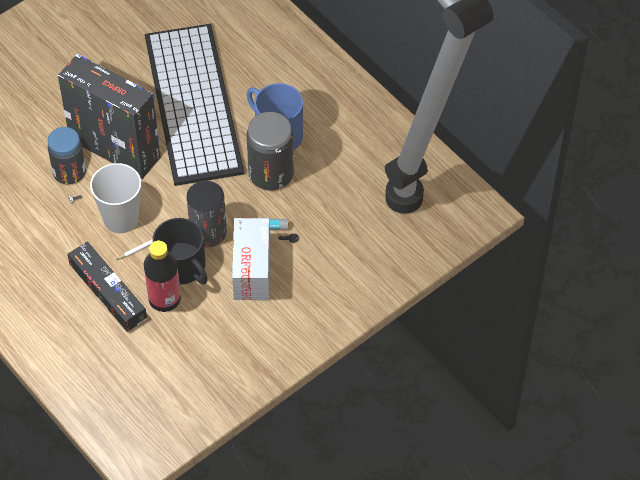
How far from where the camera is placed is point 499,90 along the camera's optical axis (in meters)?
3.346

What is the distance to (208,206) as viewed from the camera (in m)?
3.279

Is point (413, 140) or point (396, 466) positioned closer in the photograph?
point (413, 140)

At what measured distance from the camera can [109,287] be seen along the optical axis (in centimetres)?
328.8

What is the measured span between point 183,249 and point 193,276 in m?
0.073

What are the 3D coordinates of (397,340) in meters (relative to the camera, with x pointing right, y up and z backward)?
(0.177, -0.230, -4.304)

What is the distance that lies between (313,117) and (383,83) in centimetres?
22.9

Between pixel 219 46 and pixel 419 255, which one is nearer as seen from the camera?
pixel 419 255

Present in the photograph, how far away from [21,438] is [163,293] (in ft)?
3.448

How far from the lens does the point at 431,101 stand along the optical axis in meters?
3.081

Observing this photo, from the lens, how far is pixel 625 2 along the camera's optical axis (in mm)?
4858

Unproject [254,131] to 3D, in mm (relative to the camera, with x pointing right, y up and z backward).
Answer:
(-116, 193, -3347)

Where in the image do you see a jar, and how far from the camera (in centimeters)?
(66, 155), 337.7 centimeters

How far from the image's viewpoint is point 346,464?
413.2cm

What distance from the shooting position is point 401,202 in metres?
3.391

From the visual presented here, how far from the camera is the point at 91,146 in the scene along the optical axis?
347.6cm

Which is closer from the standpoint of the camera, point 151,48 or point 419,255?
point 419,255

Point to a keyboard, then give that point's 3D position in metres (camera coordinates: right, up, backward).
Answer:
[193, 105], at (-0.237, 0.252, -3.536)

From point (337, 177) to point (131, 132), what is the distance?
1.287 ft
